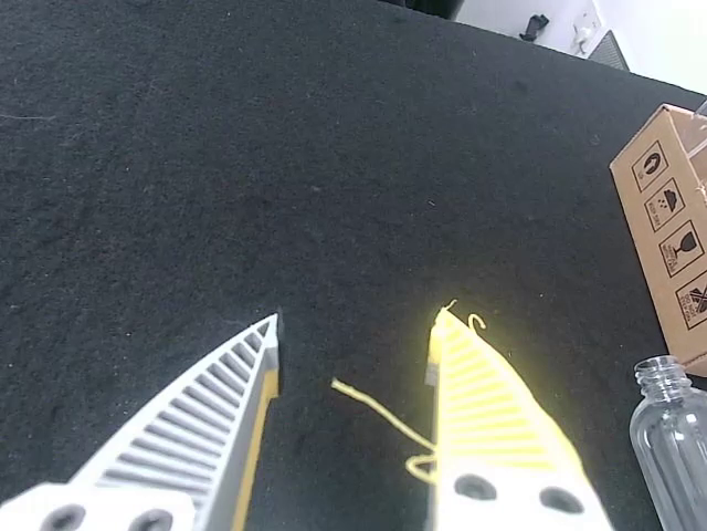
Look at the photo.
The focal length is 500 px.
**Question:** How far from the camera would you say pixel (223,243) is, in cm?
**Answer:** The depth is 23.1 centimetres.

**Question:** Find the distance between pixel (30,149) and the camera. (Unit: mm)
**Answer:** Around 237 millimetres.

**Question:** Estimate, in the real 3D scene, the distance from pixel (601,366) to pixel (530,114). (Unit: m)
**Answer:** Around 0.183 metres, point to point.

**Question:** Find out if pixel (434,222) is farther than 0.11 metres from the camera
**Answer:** yes

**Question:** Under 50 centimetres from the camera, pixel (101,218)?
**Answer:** yes

